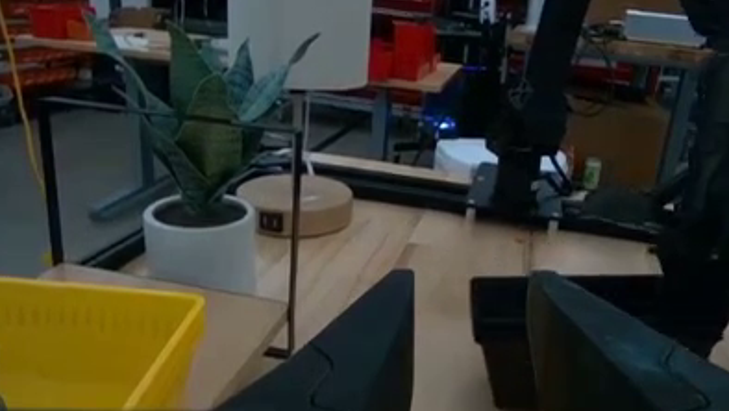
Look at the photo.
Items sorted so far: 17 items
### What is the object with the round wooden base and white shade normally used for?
It is normally used to light up a room or table.

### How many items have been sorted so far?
17 items have been sorted so far.

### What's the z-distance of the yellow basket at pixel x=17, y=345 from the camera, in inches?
14.2 inches.

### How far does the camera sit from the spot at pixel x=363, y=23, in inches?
26.6 inches.

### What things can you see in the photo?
I can see a potted plant, a lamp, a yellow bin, a black bin, a thin black frame, a robot arm and some red bins in the background.

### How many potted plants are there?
One potted plant.

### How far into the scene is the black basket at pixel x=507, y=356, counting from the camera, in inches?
16.3 inches.

